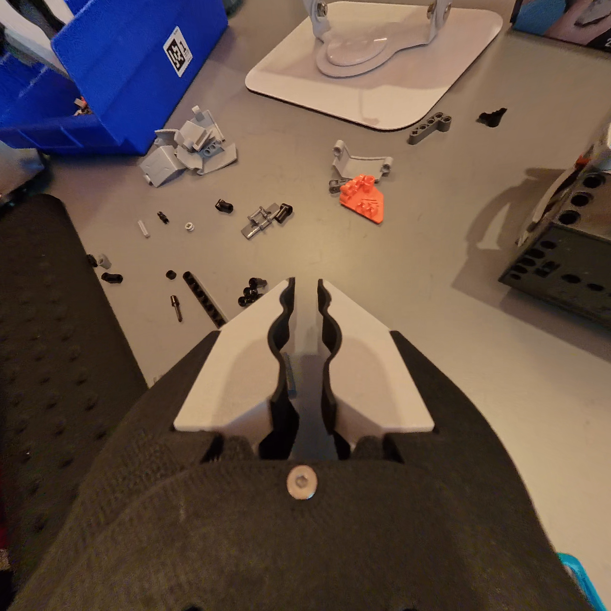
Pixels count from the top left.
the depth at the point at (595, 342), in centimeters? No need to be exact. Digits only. 13
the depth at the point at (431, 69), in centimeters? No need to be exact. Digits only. 23
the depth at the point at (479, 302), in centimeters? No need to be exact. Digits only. 15
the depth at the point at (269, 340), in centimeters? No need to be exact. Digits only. 9
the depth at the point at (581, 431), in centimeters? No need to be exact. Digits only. 12
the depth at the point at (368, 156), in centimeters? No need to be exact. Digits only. 22
